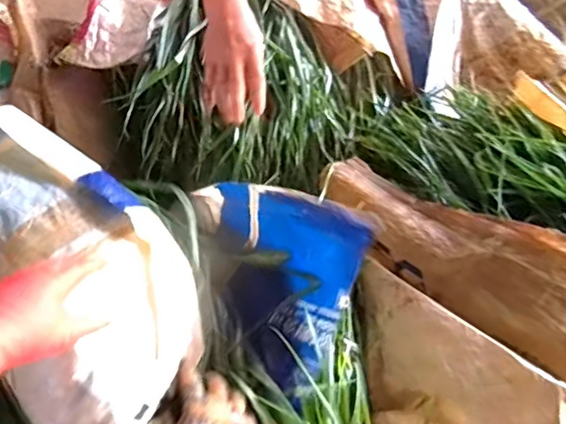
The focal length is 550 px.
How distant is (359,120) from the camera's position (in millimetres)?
1032

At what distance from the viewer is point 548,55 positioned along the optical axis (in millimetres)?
1119

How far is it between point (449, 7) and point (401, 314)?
2.430ft

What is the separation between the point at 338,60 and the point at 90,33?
1.624 feet

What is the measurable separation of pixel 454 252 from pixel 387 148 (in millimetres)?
277

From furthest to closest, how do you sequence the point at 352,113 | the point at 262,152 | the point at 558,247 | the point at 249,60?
the point at 352,113 → the point at 262,152 → the point at 249,60 → the point at 558,247

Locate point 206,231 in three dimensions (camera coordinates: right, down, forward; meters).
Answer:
(-0.122, 0.031, 0.875)

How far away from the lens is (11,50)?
1136 millimetres

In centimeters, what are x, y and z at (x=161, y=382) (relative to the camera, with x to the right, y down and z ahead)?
(-12.6, 17.6, 56.1)

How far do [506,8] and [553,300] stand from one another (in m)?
0.751

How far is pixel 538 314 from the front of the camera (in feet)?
2.159

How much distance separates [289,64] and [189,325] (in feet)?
1.666

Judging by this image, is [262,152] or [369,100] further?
[369,100]

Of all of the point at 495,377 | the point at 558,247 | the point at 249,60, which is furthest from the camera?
the point at 249,60

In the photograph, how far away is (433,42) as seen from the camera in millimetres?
1150

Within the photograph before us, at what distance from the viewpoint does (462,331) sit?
0.644m

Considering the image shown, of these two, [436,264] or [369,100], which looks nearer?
[436,264]

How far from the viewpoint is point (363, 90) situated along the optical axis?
1082 mm

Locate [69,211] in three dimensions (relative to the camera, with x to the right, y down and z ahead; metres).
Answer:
(-0.252, -0.001, 0.642)

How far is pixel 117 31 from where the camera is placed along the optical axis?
3.743ft

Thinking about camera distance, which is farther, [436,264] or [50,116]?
[50,116]

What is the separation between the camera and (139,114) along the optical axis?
0.950 metres

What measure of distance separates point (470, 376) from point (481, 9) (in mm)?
824
